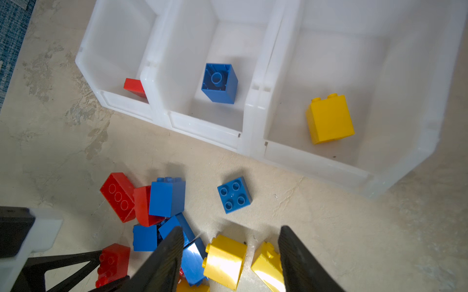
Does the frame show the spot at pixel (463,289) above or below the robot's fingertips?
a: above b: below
b
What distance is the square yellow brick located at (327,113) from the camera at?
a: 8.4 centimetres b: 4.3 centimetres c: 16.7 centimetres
c
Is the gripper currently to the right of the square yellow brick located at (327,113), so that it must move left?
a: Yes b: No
b
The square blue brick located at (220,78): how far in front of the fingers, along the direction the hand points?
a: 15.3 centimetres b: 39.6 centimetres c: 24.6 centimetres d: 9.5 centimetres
a
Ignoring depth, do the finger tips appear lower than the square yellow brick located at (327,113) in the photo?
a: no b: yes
b
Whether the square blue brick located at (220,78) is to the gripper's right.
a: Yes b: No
b
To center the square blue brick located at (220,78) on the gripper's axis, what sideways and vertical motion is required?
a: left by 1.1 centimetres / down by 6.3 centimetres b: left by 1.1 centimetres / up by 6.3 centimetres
b
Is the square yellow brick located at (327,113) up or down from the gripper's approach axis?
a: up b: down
a
